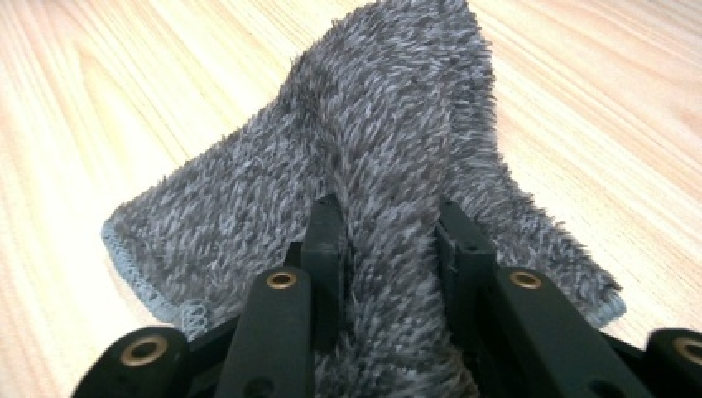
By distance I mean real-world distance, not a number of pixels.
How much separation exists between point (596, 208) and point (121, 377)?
143mm

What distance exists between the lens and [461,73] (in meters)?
0.115

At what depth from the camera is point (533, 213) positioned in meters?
0.102

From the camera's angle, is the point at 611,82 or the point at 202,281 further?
the point at 611,82

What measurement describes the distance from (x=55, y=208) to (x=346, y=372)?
118mm

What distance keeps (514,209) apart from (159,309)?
9.8cm

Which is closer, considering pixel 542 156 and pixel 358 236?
pixel 358 236

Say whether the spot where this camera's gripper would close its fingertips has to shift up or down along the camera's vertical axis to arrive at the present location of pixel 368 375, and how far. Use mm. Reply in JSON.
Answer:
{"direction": "down", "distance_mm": 31}

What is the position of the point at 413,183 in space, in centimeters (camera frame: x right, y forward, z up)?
(1.5, 8.6, 0.4)

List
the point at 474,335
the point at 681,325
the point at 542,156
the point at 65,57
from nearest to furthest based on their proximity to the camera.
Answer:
the point at 474,335 < the point at 681,325 < the point at 542,156 < the point at 65,57

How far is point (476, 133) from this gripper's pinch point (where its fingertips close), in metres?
0.042

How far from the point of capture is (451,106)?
110 mm

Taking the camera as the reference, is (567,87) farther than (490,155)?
Yes

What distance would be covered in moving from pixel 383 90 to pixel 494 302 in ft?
0.189

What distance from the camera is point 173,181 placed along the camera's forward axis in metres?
0.105

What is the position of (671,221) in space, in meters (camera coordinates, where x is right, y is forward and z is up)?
(0.111, 0.124, -0.008)

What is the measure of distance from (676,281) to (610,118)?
6.6 cm

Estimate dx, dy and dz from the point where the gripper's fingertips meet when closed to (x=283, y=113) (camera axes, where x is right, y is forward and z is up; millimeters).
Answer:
(-31, 9, 35)

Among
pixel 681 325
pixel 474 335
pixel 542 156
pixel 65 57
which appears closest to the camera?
pixel 474 335

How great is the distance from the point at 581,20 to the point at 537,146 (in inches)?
3.24

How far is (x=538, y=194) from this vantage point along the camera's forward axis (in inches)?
5.01

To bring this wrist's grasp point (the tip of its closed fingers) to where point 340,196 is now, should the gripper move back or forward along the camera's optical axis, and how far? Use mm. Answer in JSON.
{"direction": "back", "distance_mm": 20}

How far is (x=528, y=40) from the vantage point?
0.164 metres

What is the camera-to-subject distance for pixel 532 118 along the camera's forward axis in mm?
144

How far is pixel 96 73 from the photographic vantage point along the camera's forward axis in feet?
0.509

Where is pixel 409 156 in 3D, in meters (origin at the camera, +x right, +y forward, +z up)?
(0.014, 0.088, 0.010)

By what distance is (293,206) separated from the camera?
0.342 ft
